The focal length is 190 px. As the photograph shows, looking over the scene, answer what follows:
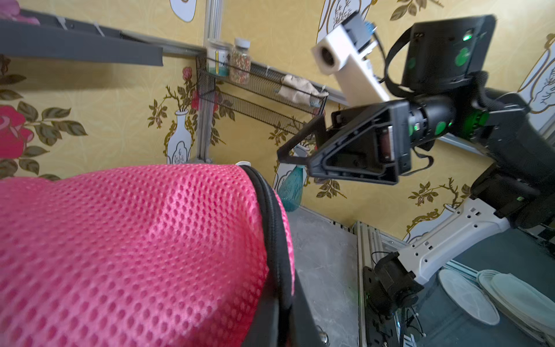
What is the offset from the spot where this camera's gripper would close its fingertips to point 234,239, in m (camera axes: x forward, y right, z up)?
(-0.005, -0.021, 0.019)

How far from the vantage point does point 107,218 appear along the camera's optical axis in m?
0.085

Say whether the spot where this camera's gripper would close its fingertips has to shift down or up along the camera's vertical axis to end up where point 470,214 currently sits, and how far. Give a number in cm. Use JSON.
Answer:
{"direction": "down", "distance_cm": 3.4}

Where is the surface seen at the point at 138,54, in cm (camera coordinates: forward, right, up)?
(35.8, -26.0, 19.8)

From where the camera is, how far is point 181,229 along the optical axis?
0.295ft

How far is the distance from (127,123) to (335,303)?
2.363ft

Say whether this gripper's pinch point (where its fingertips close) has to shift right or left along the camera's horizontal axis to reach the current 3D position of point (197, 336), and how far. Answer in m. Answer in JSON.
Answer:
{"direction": "left", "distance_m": 0.031}

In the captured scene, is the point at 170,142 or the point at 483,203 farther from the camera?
the point at 170,142

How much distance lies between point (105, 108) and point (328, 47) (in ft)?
1.867

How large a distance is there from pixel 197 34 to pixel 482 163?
1.000 meters

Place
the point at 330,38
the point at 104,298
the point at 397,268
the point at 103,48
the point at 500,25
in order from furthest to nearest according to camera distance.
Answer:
the point at 500,25 > the point at 397,268 > the point at 103,48 > the point at 330,38 > the point at 104,298

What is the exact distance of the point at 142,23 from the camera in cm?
49.6

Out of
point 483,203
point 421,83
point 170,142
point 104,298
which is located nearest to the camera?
point 104,298

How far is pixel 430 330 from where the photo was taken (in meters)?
0.482

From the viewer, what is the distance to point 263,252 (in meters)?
0.087

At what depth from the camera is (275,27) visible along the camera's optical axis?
64.8 centimetres

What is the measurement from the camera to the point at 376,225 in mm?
767

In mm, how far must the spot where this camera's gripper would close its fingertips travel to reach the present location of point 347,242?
653

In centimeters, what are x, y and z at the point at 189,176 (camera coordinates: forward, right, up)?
(10.4, -4.8, -0.4)

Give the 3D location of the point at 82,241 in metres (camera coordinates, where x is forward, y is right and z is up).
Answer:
(0.076, -0.077, -0.027)

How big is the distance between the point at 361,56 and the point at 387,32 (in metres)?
0.514

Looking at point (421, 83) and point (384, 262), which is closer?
point (421, 83)

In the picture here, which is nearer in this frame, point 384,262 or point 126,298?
point 126,298

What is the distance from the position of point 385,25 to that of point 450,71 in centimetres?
48.1

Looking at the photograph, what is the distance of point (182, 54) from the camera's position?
644mm

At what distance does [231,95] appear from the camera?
763 mm

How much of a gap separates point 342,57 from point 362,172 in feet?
0.340
